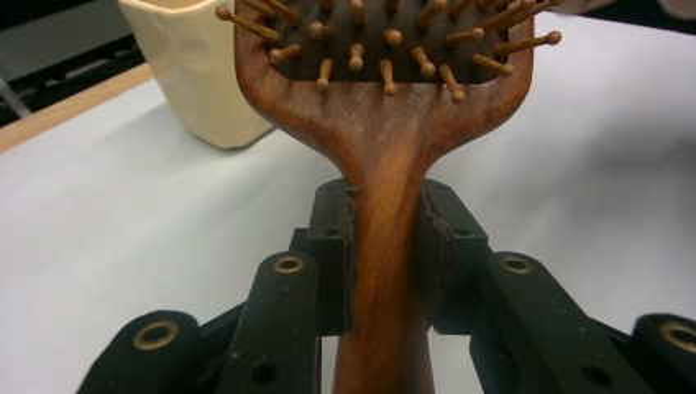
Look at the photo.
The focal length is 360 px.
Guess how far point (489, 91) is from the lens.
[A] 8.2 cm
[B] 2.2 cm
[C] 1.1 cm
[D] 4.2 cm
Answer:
A
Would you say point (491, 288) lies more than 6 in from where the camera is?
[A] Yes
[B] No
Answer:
B
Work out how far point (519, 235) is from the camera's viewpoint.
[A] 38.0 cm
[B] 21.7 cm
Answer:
B
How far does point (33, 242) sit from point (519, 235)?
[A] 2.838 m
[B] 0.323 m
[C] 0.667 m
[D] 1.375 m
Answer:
B
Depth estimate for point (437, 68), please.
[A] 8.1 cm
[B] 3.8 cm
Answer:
A
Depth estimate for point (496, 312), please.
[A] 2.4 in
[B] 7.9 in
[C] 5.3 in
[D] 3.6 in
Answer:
A
